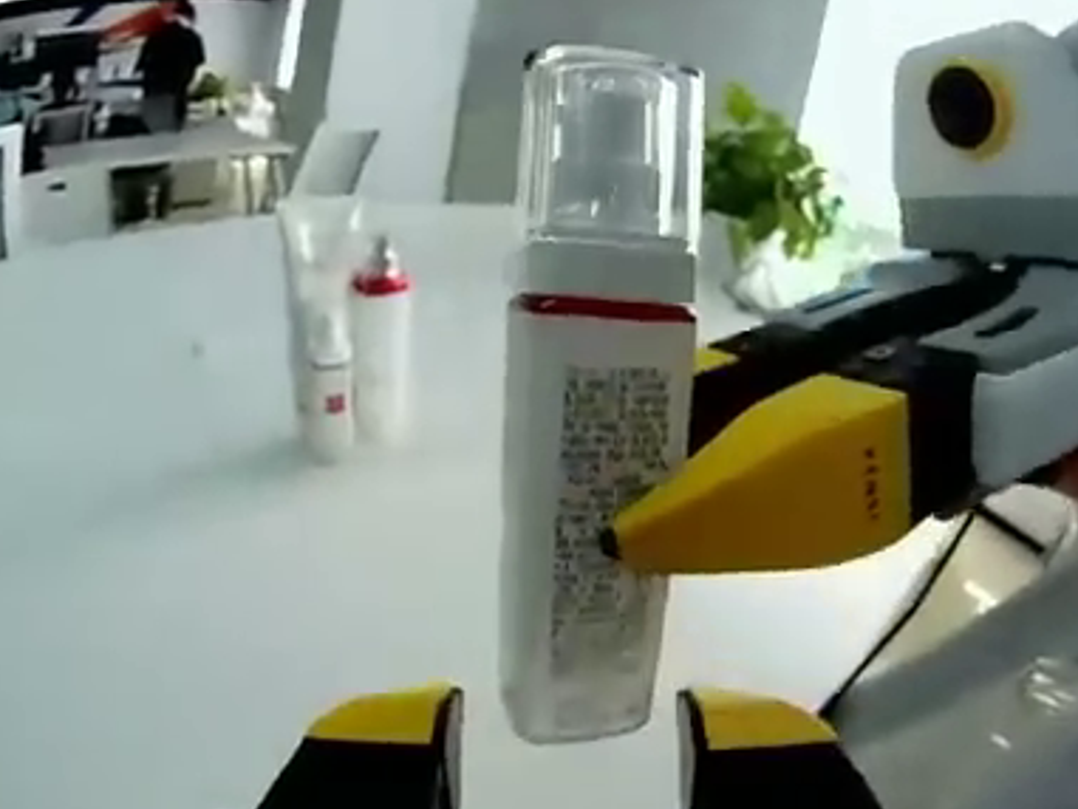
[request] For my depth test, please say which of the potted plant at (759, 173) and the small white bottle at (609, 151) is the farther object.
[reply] The potted plant
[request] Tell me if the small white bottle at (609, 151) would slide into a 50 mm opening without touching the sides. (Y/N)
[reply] Y
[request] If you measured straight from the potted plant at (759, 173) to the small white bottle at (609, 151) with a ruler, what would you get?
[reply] 40.4 in
